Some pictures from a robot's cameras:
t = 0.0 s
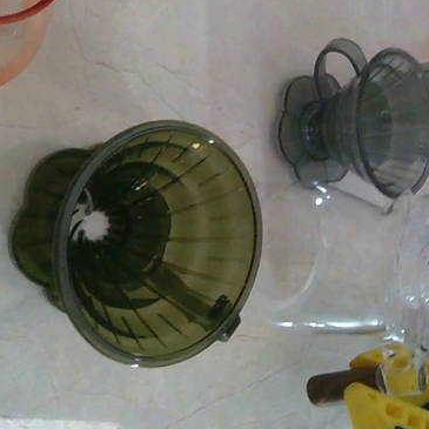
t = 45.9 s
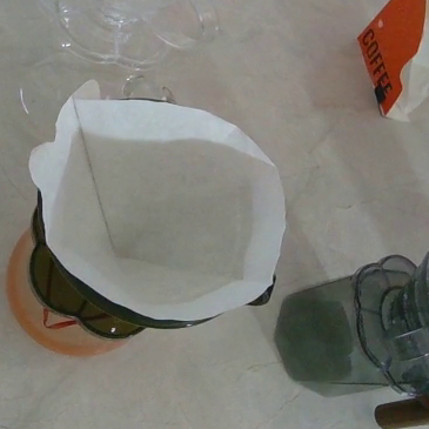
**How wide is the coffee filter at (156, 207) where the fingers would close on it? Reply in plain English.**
Maybe 10.6 cm.

